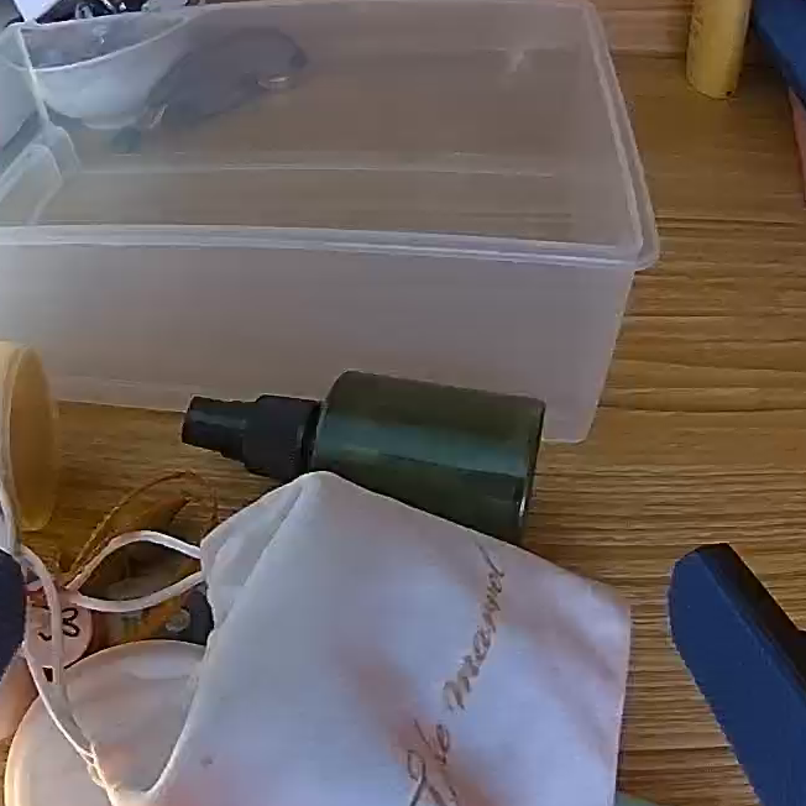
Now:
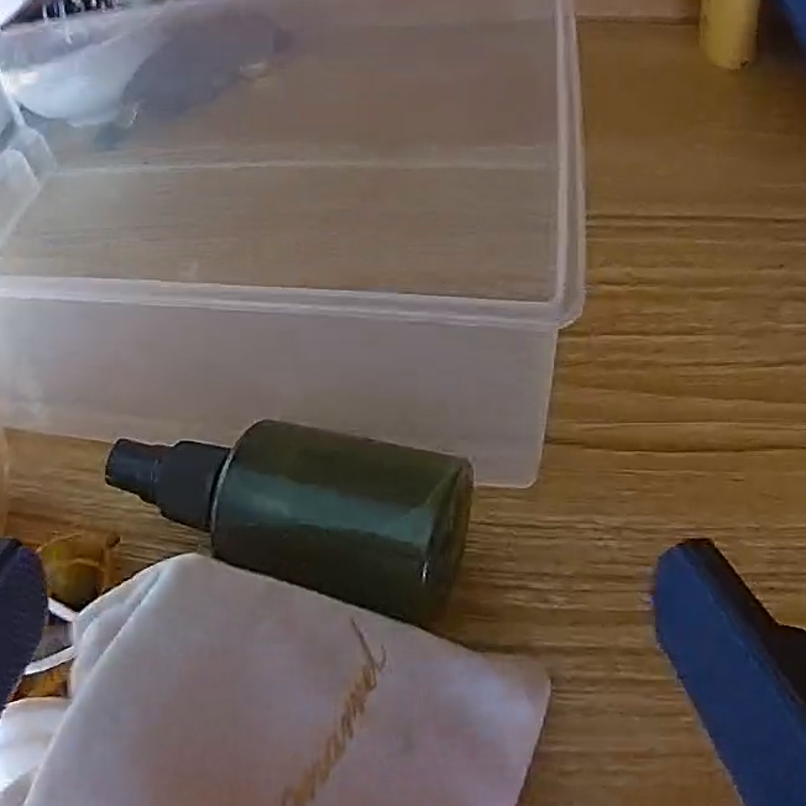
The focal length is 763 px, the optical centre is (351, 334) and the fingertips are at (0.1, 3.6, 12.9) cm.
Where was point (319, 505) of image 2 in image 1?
[409, 446]
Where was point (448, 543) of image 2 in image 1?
[529, 481]
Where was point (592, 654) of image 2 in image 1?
[657, 584]
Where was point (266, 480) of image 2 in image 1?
[355, 426]
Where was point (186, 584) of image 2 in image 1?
[329, 496]
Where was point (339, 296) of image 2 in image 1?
[420, 237]
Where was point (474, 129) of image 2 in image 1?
[496, 137]
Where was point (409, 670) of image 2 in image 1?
[526, 582]
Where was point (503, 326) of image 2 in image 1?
[586, 266]
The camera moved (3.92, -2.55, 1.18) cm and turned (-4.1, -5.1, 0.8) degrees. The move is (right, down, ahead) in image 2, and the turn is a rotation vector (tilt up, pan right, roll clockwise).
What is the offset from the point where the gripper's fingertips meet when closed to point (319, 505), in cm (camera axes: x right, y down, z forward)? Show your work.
In image 1: (409, 446)
Lens distortion: small
With the camera's turn undone = (409, 446) rotated by (4.1, 5.1, -0.8) degrees = (478, 390)
Disparity in x = 478 - 319 = 159 px
Pixels from centre = 478 - 351 = 127 px
Depth = (focal length * move right - pixels from centre * move ahead) / disparity = (763 * 3.92 - 127 * 1.18) / 159 = (2990.96 - 149.86) / 159 = 2841.1 / 159 = 17.9 cm
Right of the camera = (x - centre x) * depth / focal length = (319 - 351) * 17.9 / 763 = -0.8 cm
Down from the camera = (y - centre y) * depth / focal length = (505 - 334) * 17.9 / 763 = 4.0 cm
Offset = (right, down, depth) - fingertips = (-0.8, 4.0, 17.9) - (0.1, 3.6, 12.9) = (-0.9, 0.4, 5.0) cm
Between the fingers? no
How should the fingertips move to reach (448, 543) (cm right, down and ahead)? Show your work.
In image 1: (529, 481)
Lens distortion: small
With the camera's turn undone = (529, 481) rotated by (4.1, 5.1, -0.8) degrees = (602, 425)
Disparity in x = 602 - 448 = 154 px
Pixels from centre = 602 - 351 = 251 px
Depth = (focal length * move right - pixels from centre * move ahead) / disparity = (763 * 3.92 - 251 * 1.18) / 154 = (2990.96 - 296.18) / 154 = 2694.78 / 154 = 17.5 cm
Right of the camera: about 2.3 cm
Down from the camera: about 5.0 cm
Offset = (right, down, depth) - fingertips = (2.3, 5.0, 17.5) - (0.1, 3.6, 12.9) = (2.2, 1.4, 4.6) cm
Between the fingers? no
